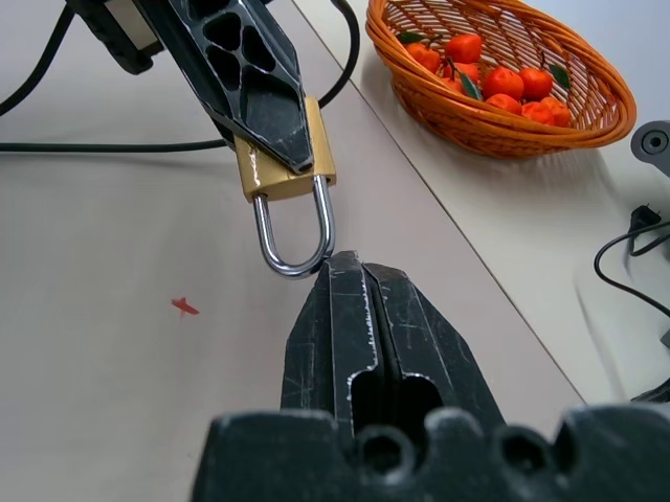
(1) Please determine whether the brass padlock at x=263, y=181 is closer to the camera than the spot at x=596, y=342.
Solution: yes
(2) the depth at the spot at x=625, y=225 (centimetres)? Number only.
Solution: 40.9
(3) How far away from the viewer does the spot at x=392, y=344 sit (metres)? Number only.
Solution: 0.066
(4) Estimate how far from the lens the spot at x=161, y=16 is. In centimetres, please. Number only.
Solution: 9.9
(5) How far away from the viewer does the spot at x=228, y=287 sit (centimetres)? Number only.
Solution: 24.3
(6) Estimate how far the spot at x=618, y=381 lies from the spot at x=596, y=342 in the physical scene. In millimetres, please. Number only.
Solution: 29
